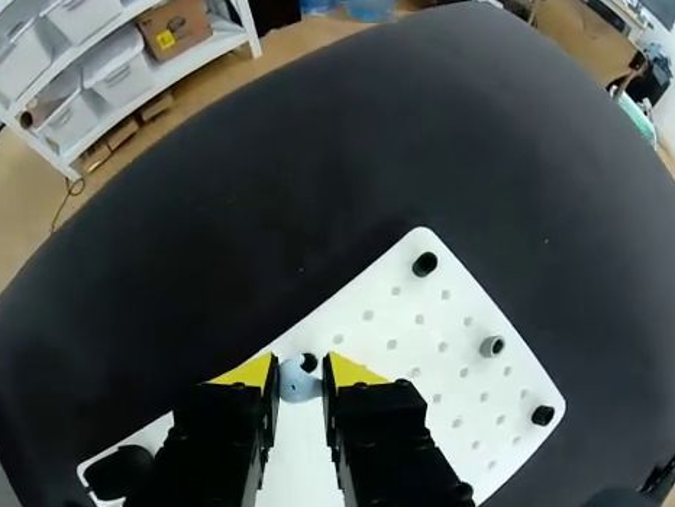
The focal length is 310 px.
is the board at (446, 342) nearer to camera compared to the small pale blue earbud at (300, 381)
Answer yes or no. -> No.
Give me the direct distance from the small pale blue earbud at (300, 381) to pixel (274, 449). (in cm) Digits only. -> 6.3
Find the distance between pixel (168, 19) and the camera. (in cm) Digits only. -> 91.0
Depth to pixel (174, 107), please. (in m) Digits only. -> 1.212
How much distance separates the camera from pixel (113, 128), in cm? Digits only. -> 112.0
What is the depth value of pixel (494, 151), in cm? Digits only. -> 19.7
